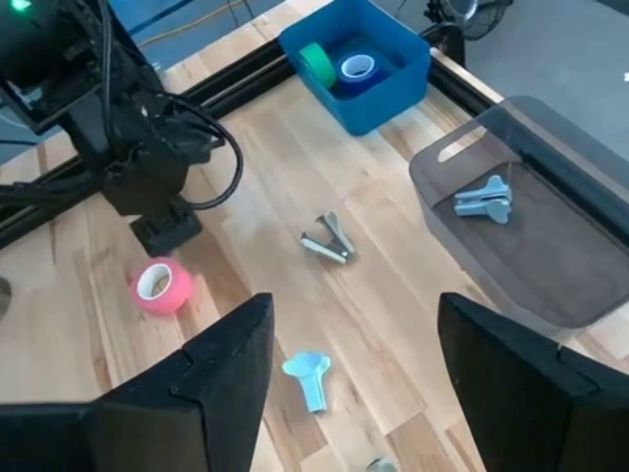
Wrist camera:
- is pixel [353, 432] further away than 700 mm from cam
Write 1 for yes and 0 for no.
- 0
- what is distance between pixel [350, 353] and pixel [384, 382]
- It comes to 41 mm.
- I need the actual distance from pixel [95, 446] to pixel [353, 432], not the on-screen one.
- Best guess: 360 mm.
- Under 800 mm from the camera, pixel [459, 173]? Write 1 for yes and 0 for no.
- 1
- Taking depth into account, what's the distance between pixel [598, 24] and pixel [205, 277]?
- My estimate is 1931 mm.
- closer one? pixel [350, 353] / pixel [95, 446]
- pixel [95, 446]
